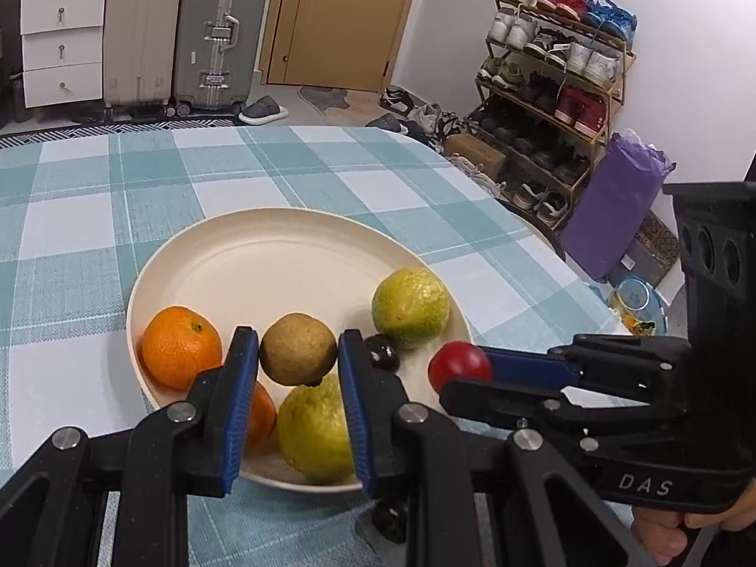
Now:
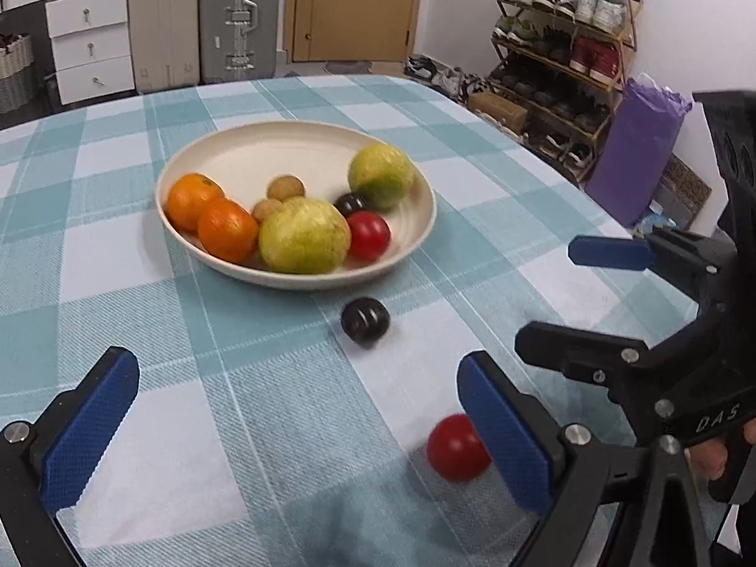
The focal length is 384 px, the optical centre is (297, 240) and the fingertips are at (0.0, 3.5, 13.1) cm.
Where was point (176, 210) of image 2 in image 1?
[156, 361]
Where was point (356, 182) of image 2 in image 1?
[386, 323]
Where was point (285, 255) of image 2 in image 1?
[317, 465]
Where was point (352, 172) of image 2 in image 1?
[380, 307]
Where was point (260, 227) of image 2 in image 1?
[279, 415]
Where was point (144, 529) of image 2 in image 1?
out of view
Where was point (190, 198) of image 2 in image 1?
[176, 350]
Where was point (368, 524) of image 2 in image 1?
out of view
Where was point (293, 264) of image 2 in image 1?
[326, 474]
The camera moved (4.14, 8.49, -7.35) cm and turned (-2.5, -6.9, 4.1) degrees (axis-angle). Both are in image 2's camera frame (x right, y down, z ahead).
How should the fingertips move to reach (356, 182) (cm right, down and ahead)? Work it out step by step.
Match in image 1: (386, 323)
Lens distortion: small
With the camera's turn undone = (386, 323) rotated by (2.5, 6.9, -4.1) degrees = (441, 300)
Parallax in y = 300 - 182 = 118 px
Pixels from centre = 300 - 240 = 60 px
Depth = (focal length · move down - pixels from centre · move ahead) / parallax = (384 · 8.49 - 60 · (-7.35)) / 118 = (3260.16 - (-441)) / 118 = 3701.16 / 118 = 31.4 cm
Right of the camera = (x - centre x) · depth / focal length = (356 - 297) · 31.4 / 384 = 4.8 cm
Down from the camera = (y - centre y) · depth / focal length = (182 - 240) · 31.4 / 384 = -4.7 cm
Offset = (right, down, depth) - fingertips = (4.8, -4.7, 31.4) - (0.0, 3.5, 13.1) = (4.8, -8.2, 18.3) cm
Between the fingers? no
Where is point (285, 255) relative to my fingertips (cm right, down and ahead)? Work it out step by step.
Match in image 1: (317, 465)
Lens distortion: too large to triangulate
Depth ≈ 22.8 cm
Right of the camera = (x - centre x) · depth / focal length = (285 - 297) · 22.8 / 384 = -0.7 cm
Down from the camera = (y - centre y) · depth / focal length = (255 - 240) · 22.8 / 384 = 0.9 cm
Offset = (right, down, depth) - fingertips = (-0.7, 0.9, 22.8) - (0.0, 3.5, 13.1) = (-0.7, -2.6, 9.7) cm
Between the fingers? no
